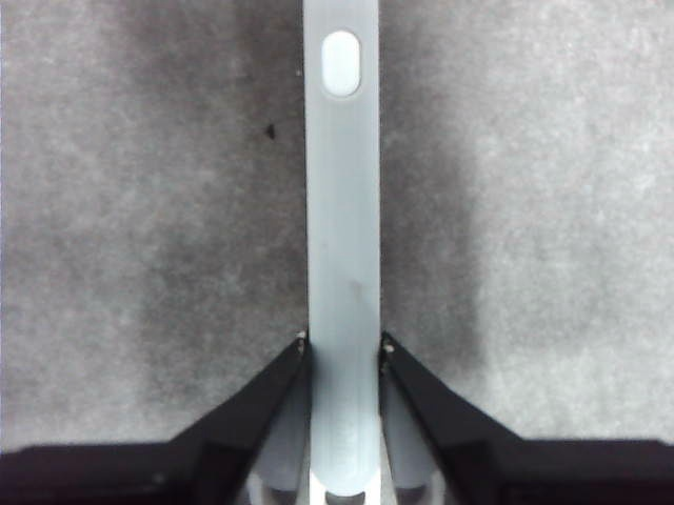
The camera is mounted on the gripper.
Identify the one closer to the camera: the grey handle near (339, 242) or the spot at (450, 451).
the spot at (450, 451)

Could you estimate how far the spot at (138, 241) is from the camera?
about 5.1in

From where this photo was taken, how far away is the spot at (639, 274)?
about 5.8in

